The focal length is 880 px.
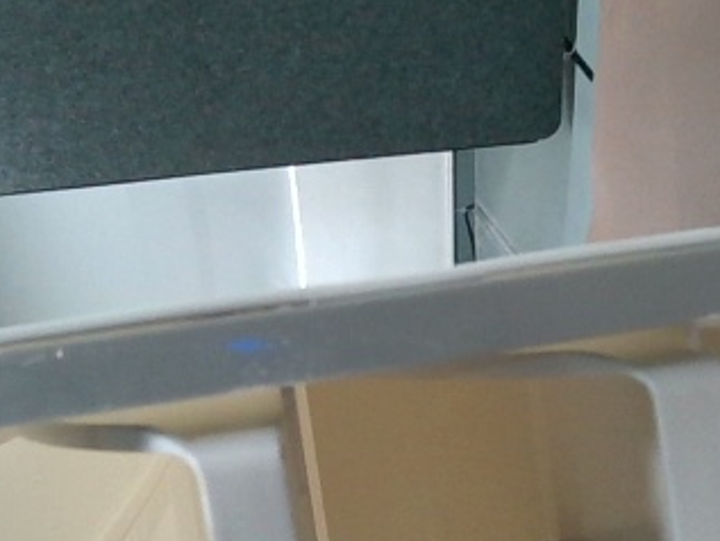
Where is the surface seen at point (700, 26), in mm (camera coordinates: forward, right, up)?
(444, 169, 121)

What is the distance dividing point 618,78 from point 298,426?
18.59 inches

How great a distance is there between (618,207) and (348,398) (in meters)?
0.353

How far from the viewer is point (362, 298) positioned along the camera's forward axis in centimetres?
11.8

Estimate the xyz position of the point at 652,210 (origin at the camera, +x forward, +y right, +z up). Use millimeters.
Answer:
(516, 170, 35)

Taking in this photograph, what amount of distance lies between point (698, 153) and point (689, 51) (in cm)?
5.3

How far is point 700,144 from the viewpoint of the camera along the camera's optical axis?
453mm

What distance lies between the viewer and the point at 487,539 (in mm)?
254

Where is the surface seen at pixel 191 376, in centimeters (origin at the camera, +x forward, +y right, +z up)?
(11.7, -2.2, -1.4)

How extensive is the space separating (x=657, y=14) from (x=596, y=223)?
0.156 meters

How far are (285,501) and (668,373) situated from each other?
0.060 m

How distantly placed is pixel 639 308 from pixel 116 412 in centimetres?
7.4

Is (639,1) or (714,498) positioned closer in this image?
(714,498)

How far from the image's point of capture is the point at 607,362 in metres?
0.133

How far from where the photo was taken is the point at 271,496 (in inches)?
4.66

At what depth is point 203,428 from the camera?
0.394ft

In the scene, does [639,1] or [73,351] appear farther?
[639,1]

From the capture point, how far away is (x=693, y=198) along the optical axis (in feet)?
1.525

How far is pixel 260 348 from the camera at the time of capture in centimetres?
11.8

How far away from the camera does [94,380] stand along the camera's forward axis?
4.56 inches
